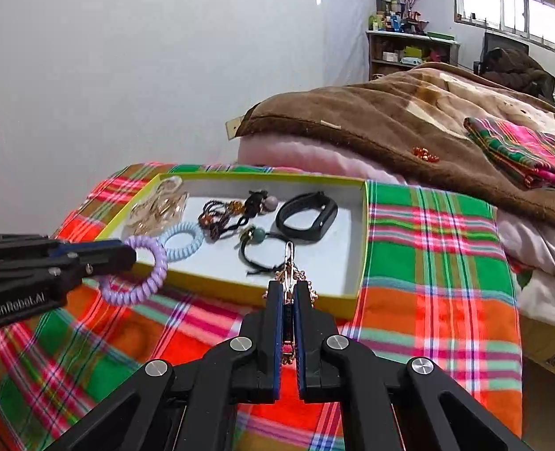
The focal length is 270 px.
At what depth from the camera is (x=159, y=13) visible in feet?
2.334

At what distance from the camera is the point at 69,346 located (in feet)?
0.616

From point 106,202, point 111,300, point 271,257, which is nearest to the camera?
point 111,300

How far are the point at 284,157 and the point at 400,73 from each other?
29.12 inches

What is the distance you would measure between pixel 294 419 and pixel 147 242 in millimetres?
156

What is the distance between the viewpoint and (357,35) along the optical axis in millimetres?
1632

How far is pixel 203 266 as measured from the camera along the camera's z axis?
0.254 m

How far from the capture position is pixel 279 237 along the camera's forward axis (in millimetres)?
268

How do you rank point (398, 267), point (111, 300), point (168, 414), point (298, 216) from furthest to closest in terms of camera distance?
point (298, 216)
point (398, 267)
point (111, 300)
point (168, 414)

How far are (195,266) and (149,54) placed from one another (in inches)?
36.61

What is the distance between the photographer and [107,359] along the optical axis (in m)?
0.181

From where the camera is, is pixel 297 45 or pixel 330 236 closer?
pixel 330 236

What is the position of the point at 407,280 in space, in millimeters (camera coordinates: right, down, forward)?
(112, 48, 213)

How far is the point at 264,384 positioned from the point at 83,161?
1.005 m

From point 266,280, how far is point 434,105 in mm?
699

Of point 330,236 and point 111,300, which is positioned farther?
point 330,236

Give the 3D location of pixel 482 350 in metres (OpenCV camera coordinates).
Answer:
(0.155, 0.096, 0.147)

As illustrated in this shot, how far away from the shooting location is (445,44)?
1.408 m

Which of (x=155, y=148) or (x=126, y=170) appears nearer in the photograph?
(x=126, y=170)

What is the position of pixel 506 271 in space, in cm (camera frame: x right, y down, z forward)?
(22.5, 4.7, 19.6)

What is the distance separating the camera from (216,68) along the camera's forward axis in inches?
40.01

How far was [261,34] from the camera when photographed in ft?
3.579

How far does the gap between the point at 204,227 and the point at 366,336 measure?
0.196m
